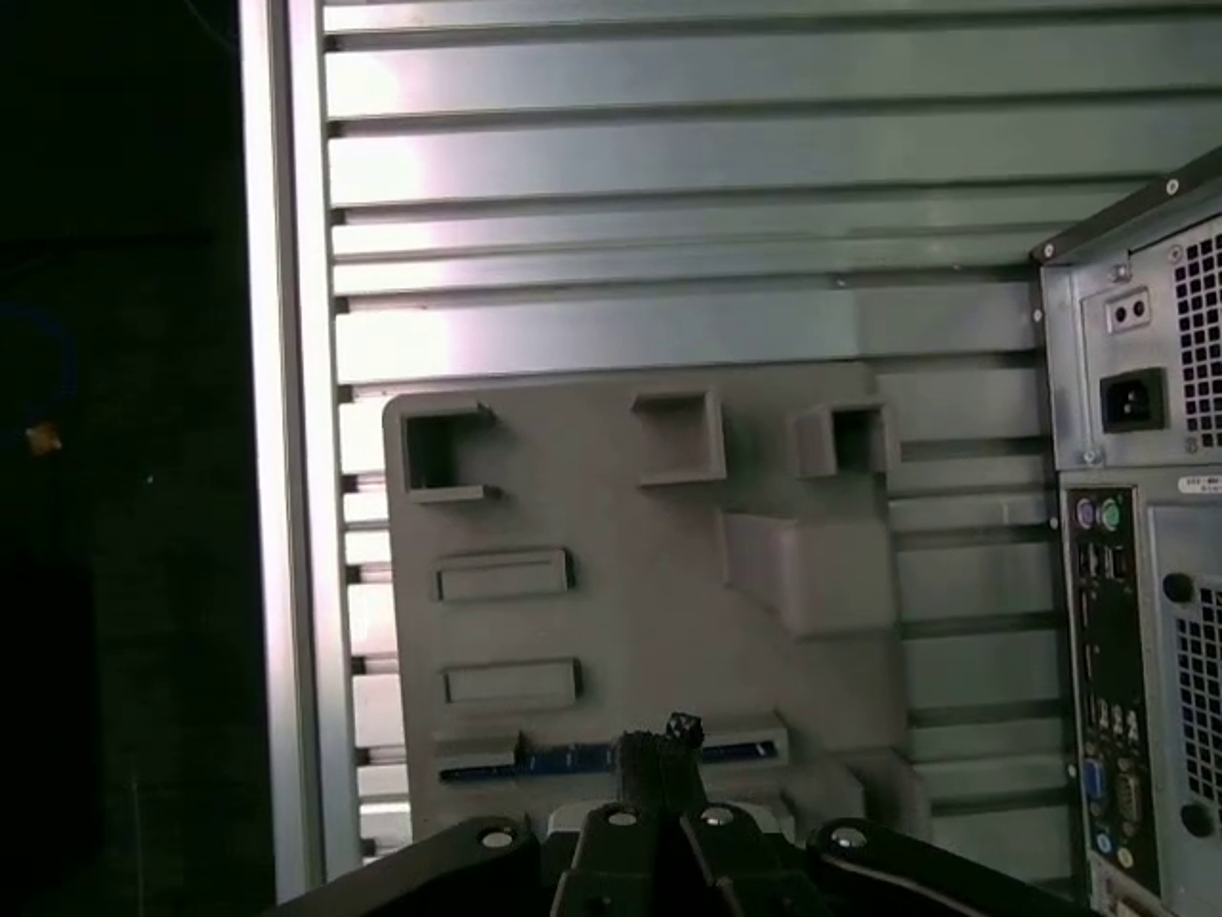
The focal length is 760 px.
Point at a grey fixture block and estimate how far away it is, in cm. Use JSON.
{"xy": [799, 568], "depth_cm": 19.2}
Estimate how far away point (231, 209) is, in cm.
116.7
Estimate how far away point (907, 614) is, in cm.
33.7
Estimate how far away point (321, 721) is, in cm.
33.1
